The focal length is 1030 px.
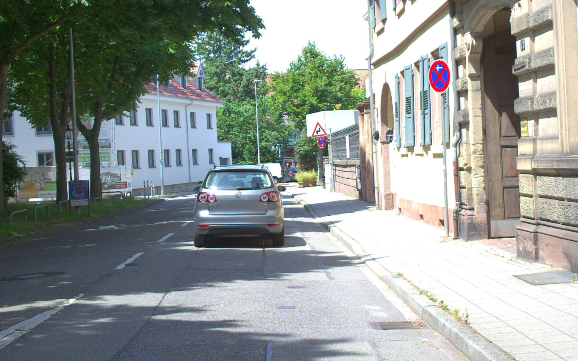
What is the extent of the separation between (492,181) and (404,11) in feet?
32.9

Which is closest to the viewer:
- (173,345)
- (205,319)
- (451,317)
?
(173,345)

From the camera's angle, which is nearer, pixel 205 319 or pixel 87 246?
pixel 205 319

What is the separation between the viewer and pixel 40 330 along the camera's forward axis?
9871 mm

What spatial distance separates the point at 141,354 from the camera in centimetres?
857

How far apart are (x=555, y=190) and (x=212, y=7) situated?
18.4 m

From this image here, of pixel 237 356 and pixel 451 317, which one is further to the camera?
pixel 451 317

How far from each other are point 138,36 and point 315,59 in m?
36.7

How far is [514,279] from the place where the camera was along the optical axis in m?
12.5

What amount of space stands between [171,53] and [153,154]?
23.3 metres

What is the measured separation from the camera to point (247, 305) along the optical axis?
11680 millimetres

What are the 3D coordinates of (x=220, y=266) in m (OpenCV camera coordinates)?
(-1.05, 1.41, 16.27)

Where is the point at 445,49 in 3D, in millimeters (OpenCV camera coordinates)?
(3140, -2505, 20366)

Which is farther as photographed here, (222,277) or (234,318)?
(222,277)

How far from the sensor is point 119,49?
134 feet

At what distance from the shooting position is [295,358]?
27.4 ft

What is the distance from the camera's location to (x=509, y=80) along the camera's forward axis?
17.4 meters

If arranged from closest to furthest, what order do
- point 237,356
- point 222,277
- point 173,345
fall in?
1. point 237,356
2. point 173,345
3. point 222,277

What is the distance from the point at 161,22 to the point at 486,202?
1845 cm

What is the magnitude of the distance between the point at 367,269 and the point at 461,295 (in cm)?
457

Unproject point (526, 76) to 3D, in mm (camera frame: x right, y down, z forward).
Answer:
(3247, -1348, 13994)

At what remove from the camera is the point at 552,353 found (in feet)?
25.7

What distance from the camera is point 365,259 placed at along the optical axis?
1761cm
